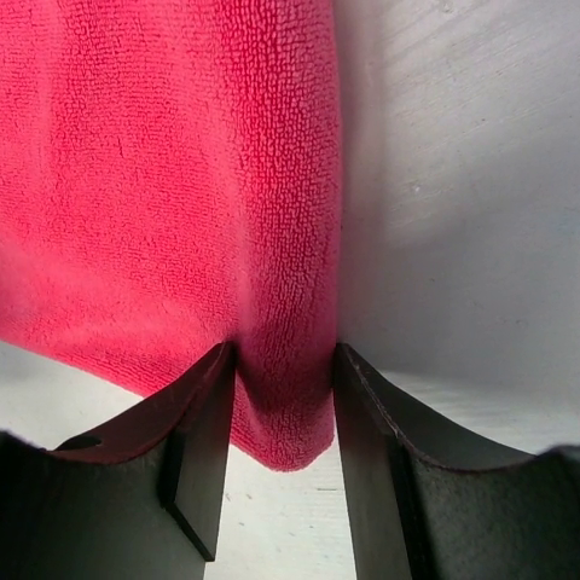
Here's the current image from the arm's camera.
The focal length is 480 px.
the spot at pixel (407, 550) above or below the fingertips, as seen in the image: Below.
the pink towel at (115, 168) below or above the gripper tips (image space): Above.
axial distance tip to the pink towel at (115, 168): 1.5in.
